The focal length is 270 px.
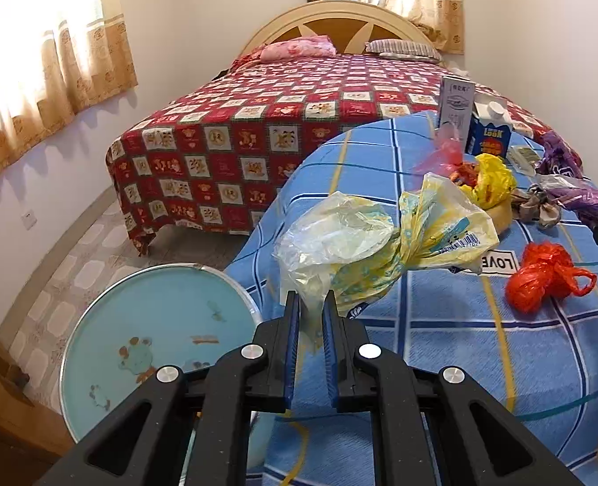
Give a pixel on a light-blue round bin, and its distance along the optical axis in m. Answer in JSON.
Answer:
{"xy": [154, 339], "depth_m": 0.301}

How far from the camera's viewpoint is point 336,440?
0.16m

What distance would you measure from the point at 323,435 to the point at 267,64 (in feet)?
7.04

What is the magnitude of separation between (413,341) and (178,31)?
297.5 centimetres

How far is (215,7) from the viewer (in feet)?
6.01

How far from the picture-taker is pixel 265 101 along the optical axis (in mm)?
727

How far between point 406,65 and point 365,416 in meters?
1.88

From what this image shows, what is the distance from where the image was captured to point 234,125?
2.246ft

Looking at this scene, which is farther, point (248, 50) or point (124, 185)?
point (248, 50)

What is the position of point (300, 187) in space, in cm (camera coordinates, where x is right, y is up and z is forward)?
(0.2, 6.6, 32.4)

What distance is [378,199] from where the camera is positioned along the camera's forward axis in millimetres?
293

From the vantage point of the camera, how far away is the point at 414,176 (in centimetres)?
33.5

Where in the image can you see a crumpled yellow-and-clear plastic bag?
(379, 242)

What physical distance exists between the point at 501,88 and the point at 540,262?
282.0 cm

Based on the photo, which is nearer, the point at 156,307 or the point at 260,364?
the point at 260,364

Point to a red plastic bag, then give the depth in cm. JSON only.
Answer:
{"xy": [539, 277], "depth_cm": 15.2}

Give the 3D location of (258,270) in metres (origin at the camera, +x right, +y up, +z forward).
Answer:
(-0.068, -0.045, 0.454)

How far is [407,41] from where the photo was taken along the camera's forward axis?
180.4 centimetres

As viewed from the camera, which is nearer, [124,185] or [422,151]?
[422,151]

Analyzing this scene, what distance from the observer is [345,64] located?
1417 millimetres
